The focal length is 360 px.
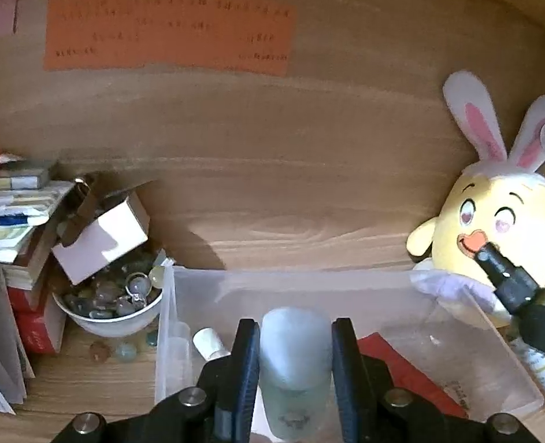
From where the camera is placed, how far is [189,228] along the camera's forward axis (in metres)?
0.34

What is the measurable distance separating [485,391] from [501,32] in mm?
375

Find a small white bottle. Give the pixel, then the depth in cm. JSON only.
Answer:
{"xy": [209, 344], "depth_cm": 26.4}

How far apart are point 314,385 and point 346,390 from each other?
2.8cm

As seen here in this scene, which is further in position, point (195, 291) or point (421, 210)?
point (421, 210)

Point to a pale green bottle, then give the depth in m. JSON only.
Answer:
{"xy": [295, 376], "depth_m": 0.107}

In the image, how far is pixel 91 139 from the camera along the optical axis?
0.883 ft

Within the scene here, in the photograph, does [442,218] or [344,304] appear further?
[442,218]

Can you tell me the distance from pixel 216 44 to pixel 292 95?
81mm

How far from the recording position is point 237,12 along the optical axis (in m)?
0.25

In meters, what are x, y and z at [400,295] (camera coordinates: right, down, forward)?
(0.118, 0.068, 0.309)

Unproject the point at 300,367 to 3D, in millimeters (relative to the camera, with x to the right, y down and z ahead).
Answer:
(9, 47, 108)

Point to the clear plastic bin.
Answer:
[181, 329]

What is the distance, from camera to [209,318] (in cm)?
28.3

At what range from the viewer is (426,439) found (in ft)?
0.19

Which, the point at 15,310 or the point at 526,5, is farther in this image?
the point at 526,5

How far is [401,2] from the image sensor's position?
0.27 m

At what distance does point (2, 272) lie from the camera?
190 millimetres

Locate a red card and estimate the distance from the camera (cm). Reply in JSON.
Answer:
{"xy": [404, 376], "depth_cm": 26.3}

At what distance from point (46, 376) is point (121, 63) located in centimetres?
25.9

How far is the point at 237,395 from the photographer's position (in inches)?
3.10
